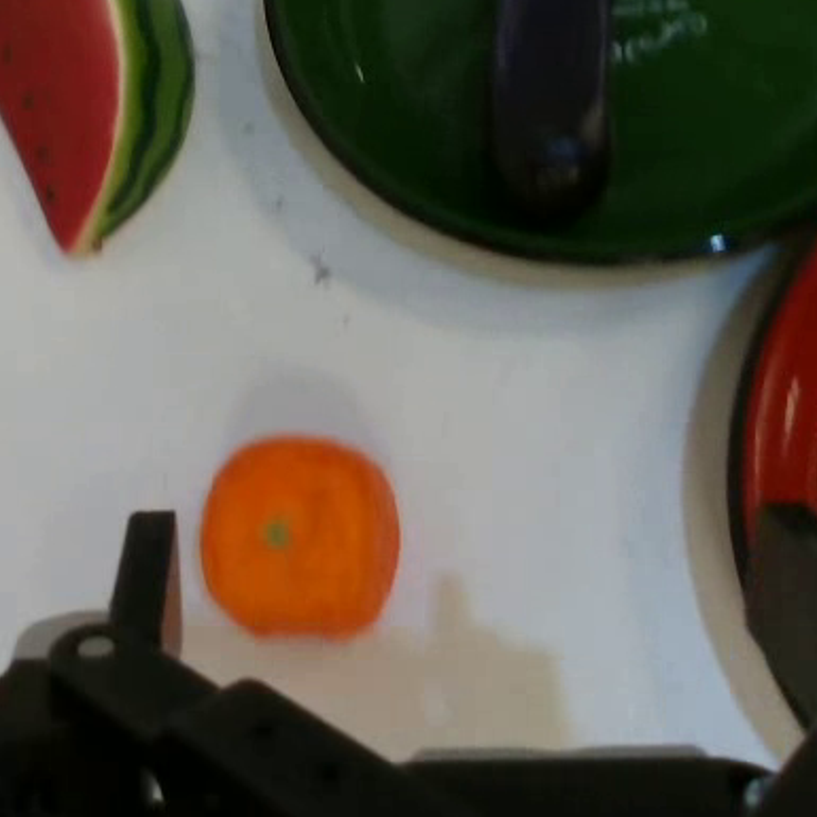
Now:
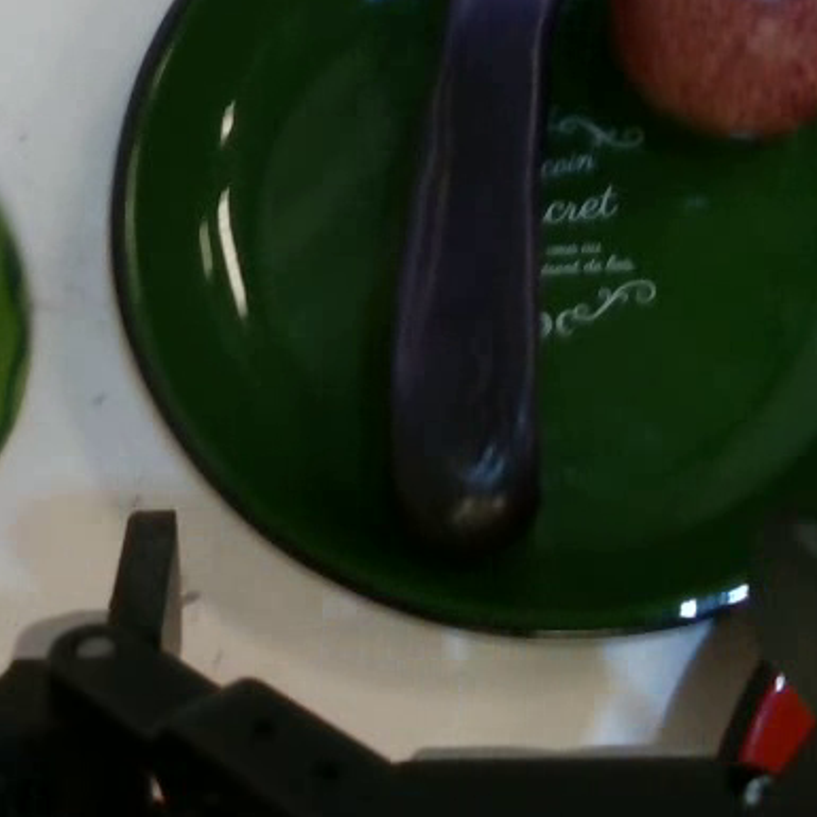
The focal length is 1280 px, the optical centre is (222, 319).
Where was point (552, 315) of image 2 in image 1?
[622, 42]
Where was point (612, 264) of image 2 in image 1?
[671, 3]
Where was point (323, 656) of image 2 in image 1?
[431, 313]
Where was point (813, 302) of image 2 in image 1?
out of view
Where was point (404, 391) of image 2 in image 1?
[501, 81]
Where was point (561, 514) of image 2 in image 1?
[626, 195]
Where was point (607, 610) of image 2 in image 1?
[662, 243]
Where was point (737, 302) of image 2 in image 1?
[773, 29]
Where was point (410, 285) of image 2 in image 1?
[507, 2]
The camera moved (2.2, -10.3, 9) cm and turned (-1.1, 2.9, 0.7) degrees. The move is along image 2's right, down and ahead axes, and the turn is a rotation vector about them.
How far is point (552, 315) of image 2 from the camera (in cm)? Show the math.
Same point in image 1: (622, 42)
Lens distortion: small
Corrected for the turn = (622, 42) rotated by (1.1, -2.9, -0.7) degrees = (550, 16)
Parallax in y = 16 - 315 = -299 px
Pixels from centre = 16 - 319 = -303 px
Depth = (focal length * move down - pixels from centre * move ahead) / parallax = (1280 * (-10.3) - (-303) * 9) / (-299) = (-13184 - (-2727)) / (-299) = -10457 / (-299) = 35.0 cm
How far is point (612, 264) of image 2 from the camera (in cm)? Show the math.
Same point in image 1: (671, 3)
Lens distortion: small
Corrected for the turn = (671, 3) rotated by (1.1, -2.9, -0.7) degrees = (597, -23)
Parallax in y = -23 - 264 = -287 px
Pixels from centre = -23 - 319 = -342 px
Depth = (focal length * move down - pixels from centre * move ahead) / parallax = (1280 * (-10.3) - (-342) * 9) / (-287) = (-13184 - (-3078)) / (-287) = -10106 / (-287) = 35.2 cm
